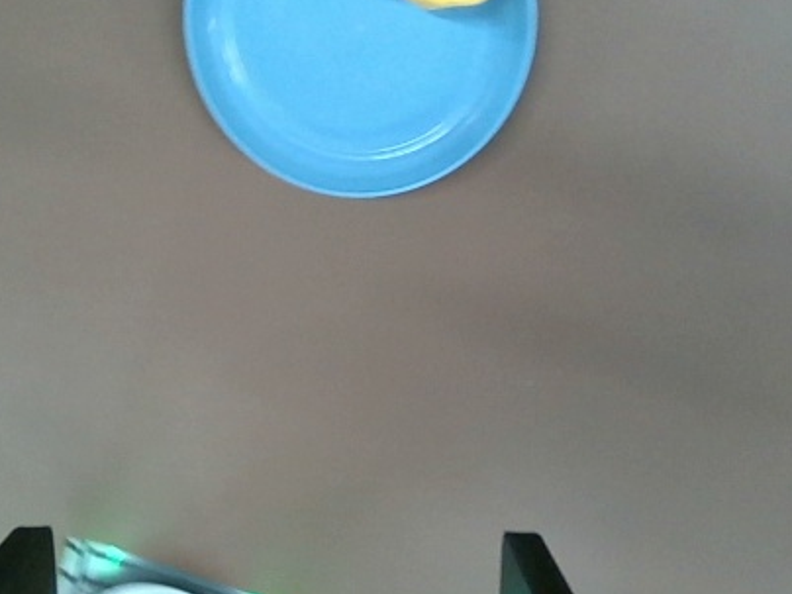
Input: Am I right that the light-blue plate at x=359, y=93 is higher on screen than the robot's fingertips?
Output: yes
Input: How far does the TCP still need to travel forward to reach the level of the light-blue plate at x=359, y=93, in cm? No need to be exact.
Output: roughly 32cm
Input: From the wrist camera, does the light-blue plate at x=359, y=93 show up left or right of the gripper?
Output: right
